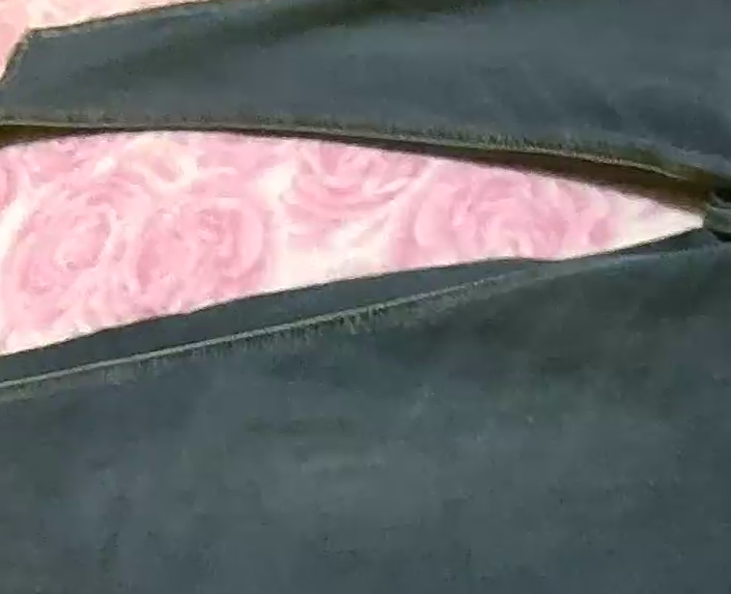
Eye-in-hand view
If I'm looking through this camera, how far away is the pink rose-print blanket @ (344, 215)? [millimeters] Number only.
Answer:
459
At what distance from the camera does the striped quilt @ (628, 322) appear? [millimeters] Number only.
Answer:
striped quilt not visible
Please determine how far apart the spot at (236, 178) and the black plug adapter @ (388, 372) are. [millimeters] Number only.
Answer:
not in frame
